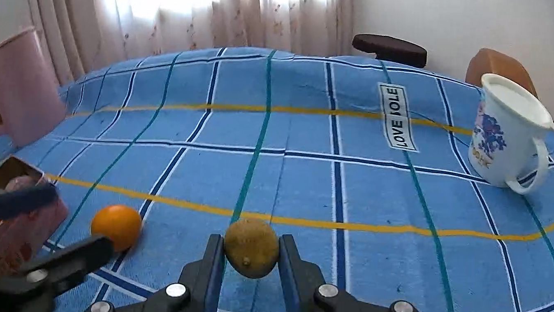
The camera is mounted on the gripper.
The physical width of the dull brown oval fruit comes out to 1.0 inches.
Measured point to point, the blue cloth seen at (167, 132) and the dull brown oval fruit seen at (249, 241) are 8.7 inches apart.
